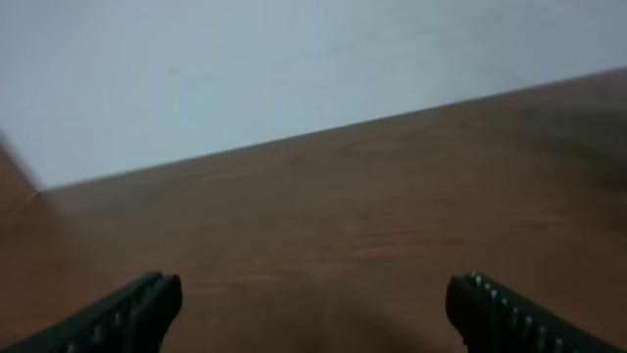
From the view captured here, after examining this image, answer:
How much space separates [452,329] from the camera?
24.4 centimetres

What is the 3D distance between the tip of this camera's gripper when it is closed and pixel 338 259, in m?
0.240

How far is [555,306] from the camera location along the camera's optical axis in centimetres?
24.3

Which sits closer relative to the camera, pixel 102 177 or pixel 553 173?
pixel 553 173

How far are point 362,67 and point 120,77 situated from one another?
42.3cm

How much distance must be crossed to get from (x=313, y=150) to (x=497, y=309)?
1.596 feet

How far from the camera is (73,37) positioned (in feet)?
1.662

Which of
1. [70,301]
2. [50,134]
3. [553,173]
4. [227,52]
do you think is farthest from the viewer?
[50,134]

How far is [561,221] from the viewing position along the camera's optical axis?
0.313 meters

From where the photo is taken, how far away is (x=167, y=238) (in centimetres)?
41.9

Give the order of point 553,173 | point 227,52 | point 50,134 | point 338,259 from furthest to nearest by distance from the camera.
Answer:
point 50,134 > point 227,52 > point 553,173 > point 338,259

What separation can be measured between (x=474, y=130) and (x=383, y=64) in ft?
0.641

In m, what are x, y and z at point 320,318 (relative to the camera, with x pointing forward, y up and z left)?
(0.275, -0.122, -0.004)

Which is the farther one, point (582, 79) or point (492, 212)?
point (582, 79)

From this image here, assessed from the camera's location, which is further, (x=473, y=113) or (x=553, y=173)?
(x=473, y=113)

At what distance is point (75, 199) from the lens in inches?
22.67

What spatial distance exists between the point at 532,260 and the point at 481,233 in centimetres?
4.9

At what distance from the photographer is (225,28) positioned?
1.705ft

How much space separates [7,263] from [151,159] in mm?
261

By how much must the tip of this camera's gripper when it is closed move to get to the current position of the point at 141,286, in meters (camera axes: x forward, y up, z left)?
(-0.009, 0.004, 0.047)

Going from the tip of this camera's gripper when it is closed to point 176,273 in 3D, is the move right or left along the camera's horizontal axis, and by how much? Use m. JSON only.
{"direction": "left", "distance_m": 0.156}

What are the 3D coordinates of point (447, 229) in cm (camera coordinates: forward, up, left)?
(33.4, -5.6, -13.8)

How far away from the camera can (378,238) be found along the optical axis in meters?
0.343

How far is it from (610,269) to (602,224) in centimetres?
5.9

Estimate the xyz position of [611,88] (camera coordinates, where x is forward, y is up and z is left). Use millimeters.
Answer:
(535, 150, -503)

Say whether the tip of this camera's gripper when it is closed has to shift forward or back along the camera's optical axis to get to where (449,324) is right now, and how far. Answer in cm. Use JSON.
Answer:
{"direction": "forward", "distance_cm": 15.3}

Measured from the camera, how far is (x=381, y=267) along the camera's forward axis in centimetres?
30.9
